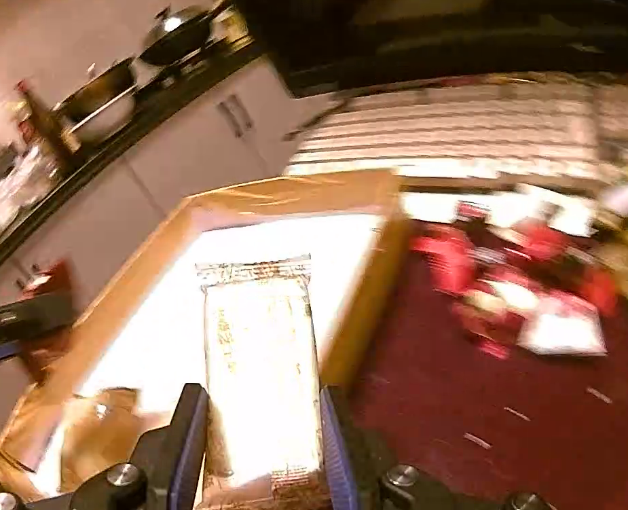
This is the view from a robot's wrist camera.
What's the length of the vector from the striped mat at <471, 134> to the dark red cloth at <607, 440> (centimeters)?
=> 24.9 centimeters.
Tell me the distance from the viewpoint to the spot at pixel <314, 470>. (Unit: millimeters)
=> 105 millimeters.
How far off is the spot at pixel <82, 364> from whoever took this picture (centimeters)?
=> 30.3 centimeters.
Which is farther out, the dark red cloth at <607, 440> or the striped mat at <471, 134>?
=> The striped mat.
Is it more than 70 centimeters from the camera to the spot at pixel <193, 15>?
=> Yes.
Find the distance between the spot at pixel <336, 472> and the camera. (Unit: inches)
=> 3.3 inches.
